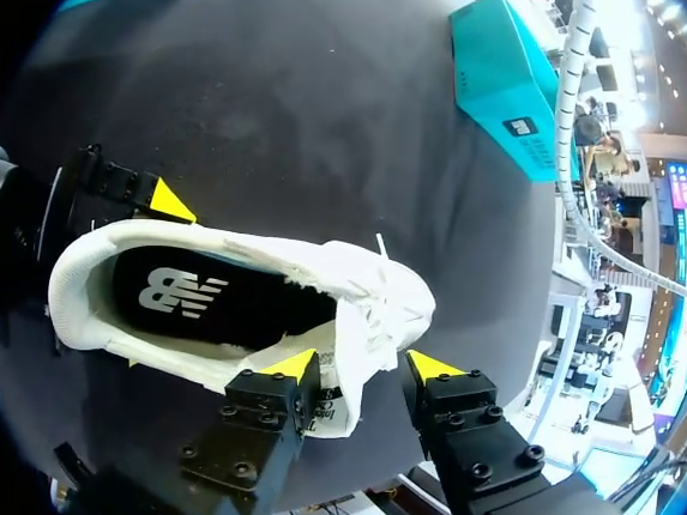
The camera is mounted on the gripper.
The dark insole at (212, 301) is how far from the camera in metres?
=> 0.150
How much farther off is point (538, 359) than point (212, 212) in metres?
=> 1.965
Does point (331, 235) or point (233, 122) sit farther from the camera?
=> point (331, 235)
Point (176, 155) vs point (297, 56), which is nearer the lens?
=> point (176, 155)
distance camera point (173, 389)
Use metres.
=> 0.163
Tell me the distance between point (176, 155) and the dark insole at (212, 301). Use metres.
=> 0.119
